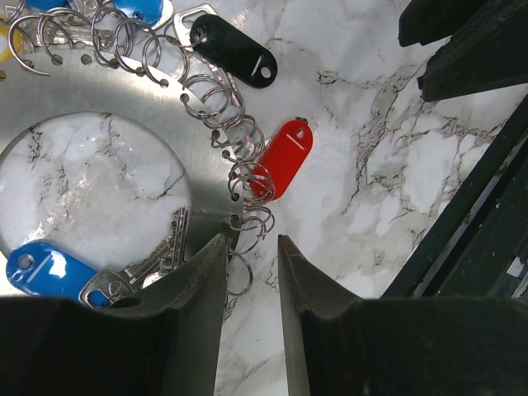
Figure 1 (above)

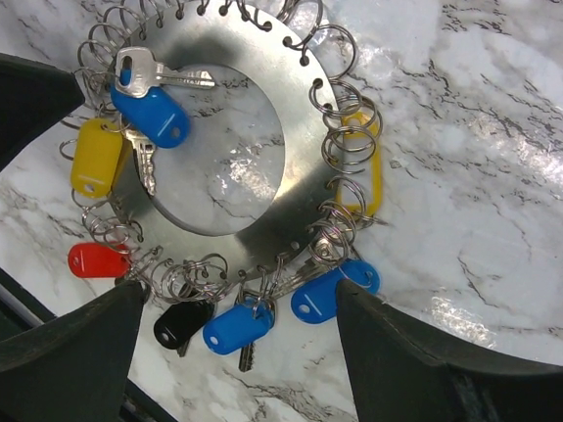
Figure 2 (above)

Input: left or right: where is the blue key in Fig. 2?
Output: Left.
